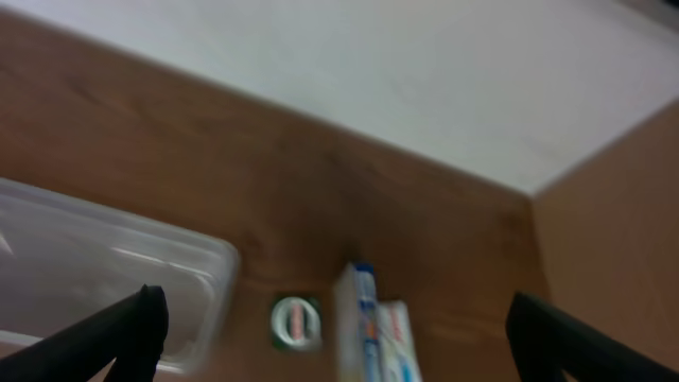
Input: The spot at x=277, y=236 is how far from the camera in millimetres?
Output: Approximately 516mm.
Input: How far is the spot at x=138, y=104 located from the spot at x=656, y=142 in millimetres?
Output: Estimated: 829mm.
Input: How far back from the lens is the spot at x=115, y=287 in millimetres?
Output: Estimated at 410mm.
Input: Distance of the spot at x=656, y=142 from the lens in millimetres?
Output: About 538mm.
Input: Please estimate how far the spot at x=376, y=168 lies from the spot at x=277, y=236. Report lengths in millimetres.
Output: Looks like 241mm.
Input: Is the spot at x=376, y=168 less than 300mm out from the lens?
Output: no
